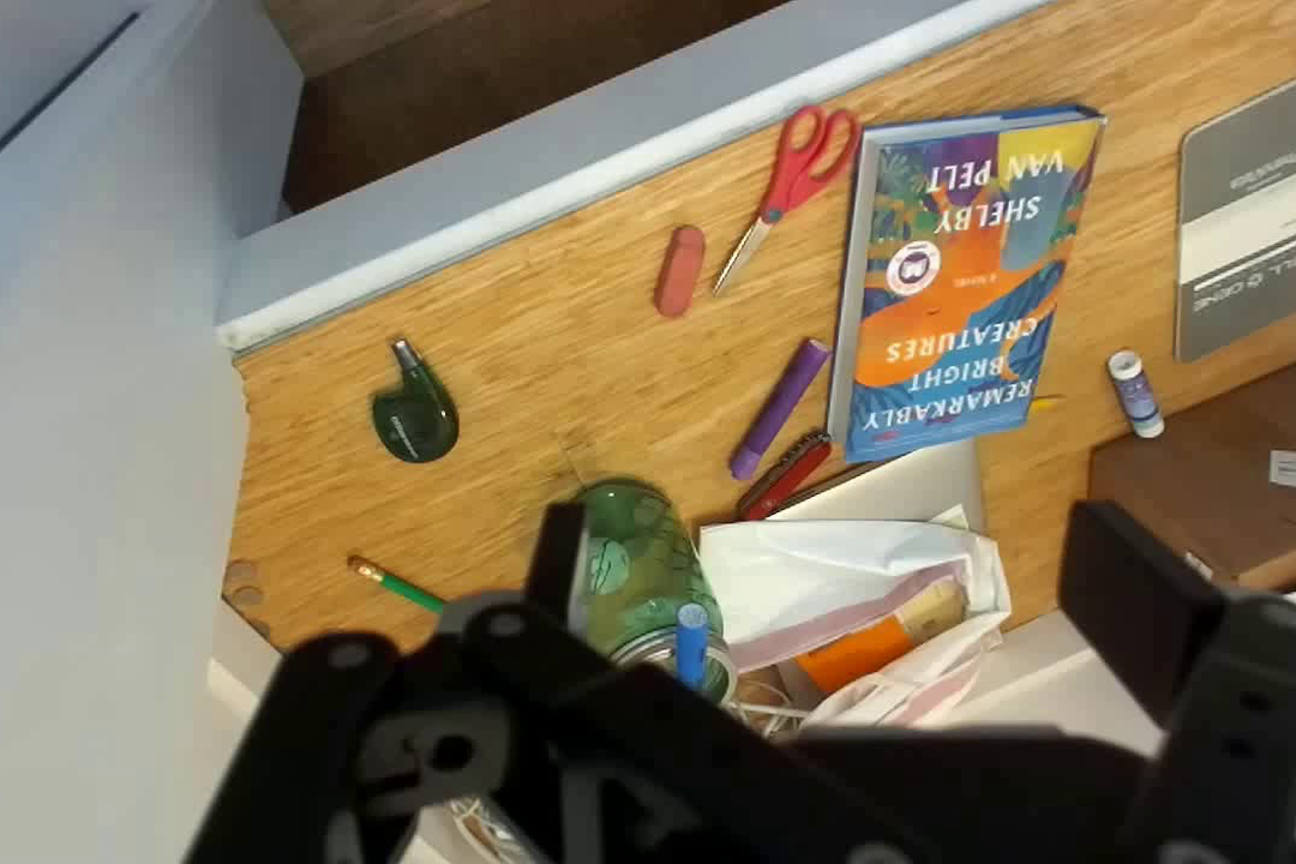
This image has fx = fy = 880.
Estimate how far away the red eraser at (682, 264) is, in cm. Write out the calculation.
Actual size: about 5.9 cm
Edge pixels: (667, 317), (693, 227)
Size in pixels = sqrt((693 - 667)^2 + (317 - 227)^2) = 94 px
Distance = focal length * actual size / size in pixels = 880 * 5.9 / 94 = 55.2 cm
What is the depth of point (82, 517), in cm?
33.6
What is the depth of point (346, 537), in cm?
60.7
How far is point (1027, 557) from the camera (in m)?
0.827
